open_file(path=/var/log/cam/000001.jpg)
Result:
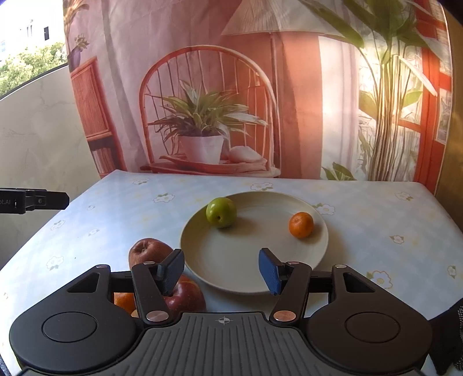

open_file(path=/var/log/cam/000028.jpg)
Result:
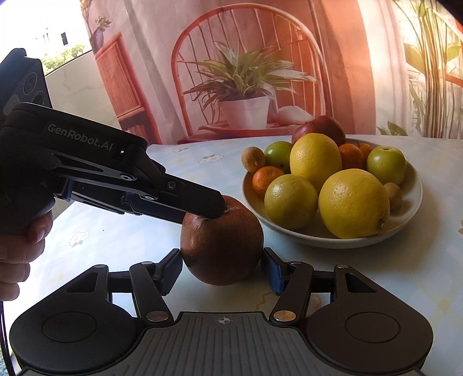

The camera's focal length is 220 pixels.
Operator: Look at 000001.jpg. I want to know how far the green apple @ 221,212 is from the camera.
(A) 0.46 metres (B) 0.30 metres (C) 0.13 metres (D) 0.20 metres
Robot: B
